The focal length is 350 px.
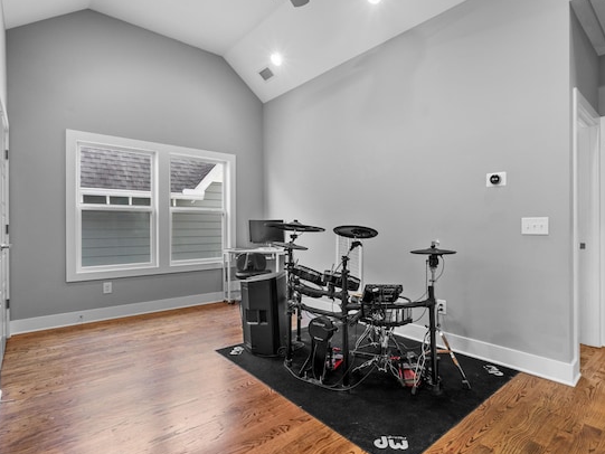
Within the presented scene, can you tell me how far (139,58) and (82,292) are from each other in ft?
9.73

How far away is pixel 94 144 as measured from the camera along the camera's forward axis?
4.21 m

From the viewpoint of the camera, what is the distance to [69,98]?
13.2 ft

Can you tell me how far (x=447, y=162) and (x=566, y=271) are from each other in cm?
128

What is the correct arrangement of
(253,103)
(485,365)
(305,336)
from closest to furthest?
1. (485,365)
2. (305,336)
3. (253,103)

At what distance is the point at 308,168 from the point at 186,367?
2.92 meters

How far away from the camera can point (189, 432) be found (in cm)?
196

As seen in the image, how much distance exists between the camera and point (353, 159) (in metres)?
4.07

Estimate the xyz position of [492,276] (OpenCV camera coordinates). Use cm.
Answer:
(159, 42, 285)

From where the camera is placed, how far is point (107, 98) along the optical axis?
426cm

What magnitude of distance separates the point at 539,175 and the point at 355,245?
5.09ft

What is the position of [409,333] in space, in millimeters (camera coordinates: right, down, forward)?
(1085, 1074, 3463)

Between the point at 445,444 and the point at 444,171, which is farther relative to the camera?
the point at 444,171

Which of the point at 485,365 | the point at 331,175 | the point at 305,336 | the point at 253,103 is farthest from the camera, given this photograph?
the point at 253,103

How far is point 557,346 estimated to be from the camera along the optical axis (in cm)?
250

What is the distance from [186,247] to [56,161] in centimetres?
182

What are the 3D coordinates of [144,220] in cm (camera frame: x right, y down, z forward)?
(-208, -8, 466)

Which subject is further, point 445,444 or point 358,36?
point 358,36

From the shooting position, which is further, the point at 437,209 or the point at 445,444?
the point at 437,209

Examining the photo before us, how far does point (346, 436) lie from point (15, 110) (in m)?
4.38

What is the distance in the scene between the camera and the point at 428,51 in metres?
3.26

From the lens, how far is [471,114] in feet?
9.76

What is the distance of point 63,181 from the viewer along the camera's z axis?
3998 millimetres
